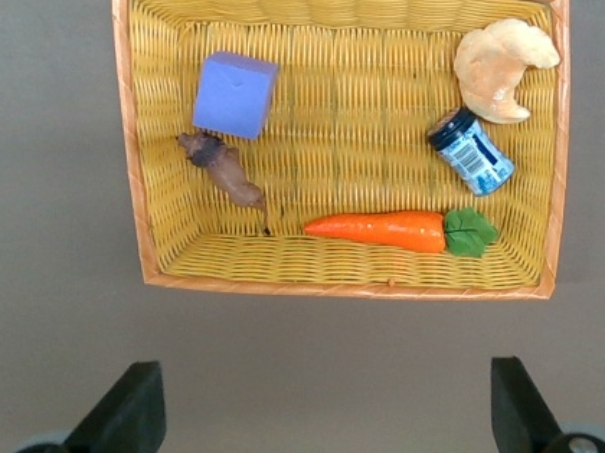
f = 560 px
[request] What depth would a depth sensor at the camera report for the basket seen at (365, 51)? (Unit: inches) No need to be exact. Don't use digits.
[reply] Twenty-one inches
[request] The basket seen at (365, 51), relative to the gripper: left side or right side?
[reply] Right
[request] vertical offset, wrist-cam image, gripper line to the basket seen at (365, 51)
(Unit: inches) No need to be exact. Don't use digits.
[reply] Up: five inches
